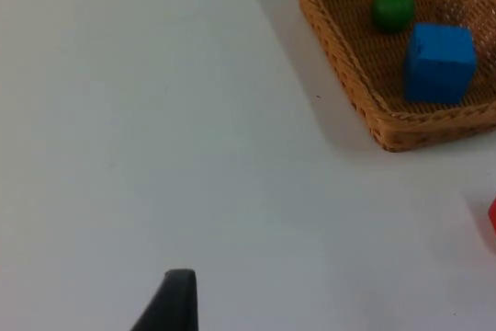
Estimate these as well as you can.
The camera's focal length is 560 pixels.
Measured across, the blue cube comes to 6.2 cm.
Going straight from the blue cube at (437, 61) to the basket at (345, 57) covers 7.7 cm.
